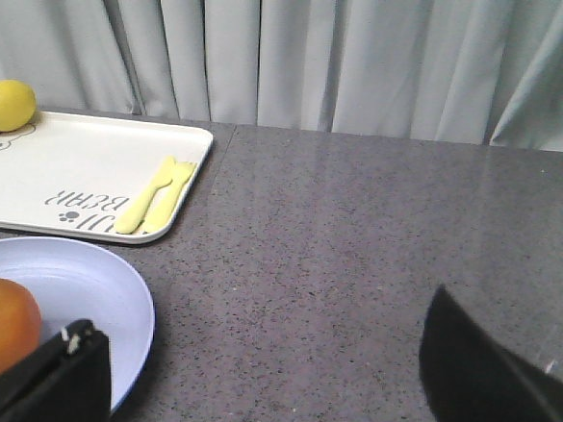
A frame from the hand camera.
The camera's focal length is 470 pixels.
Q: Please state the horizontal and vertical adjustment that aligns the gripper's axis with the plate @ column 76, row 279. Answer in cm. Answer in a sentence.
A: To center the plate @ column 76, row 279 on the tool axis, the gripper moves 15 cm left and 12 cm down.
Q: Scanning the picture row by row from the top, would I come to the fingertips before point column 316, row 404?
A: Yes.
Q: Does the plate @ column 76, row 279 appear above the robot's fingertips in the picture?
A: Yes.
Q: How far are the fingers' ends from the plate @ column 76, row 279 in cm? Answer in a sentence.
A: The distance from the fingertips to the plate @ column 76, row 279 is 32 cm.
